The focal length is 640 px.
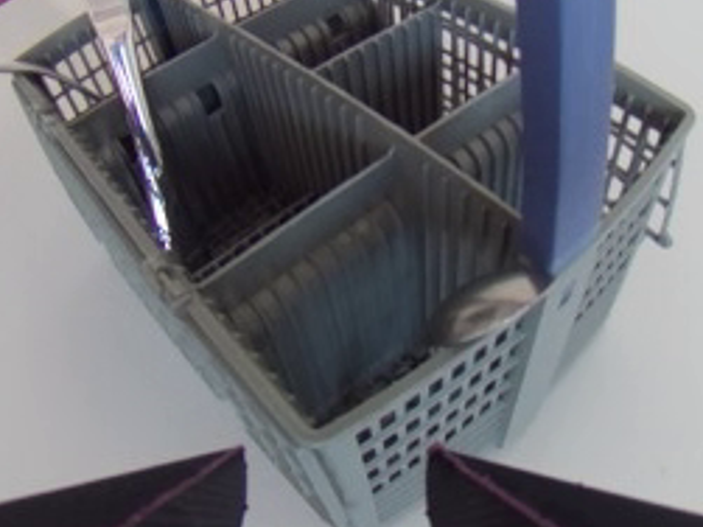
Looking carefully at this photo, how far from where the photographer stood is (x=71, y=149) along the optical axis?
0.197 metres

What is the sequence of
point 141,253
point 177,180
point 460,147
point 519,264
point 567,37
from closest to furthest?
1. point 567,37
2. point 519,264
3. point 141,253
4. point 460,147
5. point 177,180

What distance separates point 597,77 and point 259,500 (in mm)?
198

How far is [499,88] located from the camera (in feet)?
0.645

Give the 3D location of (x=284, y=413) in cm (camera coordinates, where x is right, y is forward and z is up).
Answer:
(-1.4, 13.2, -3.2)

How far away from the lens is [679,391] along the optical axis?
0.785ft

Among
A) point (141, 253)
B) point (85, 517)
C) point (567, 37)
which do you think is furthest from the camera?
point (141, 253)

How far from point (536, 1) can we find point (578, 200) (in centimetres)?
4.6

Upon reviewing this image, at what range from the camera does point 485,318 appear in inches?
5.42

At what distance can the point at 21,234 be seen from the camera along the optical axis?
13.45 inches

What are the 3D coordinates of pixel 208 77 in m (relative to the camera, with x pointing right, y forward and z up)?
(-0.056, 0.240, 0.074)

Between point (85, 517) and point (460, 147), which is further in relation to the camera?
point (460, 147)

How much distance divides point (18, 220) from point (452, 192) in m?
0.290

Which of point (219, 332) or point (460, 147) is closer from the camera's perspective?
point (219, 332)

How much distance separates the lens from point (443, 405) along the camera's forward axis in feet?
0.506

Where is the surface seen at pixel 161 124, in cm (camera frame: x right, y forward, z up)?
(-7.4, 23.7, 5.4)

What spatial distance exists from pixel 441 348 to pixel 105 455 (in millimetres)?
180

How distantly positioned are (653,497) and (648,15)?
13.66 inches

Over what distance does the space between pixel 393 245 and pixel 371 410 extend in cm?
7.2

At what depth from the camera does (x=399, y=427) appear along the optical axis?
14.7 centimetres

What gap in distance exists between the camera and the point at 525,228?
0.446 feet

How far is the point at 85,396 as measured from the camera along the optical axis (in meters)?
0.271

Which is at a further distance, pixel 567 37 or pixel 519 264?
pixel 519 264
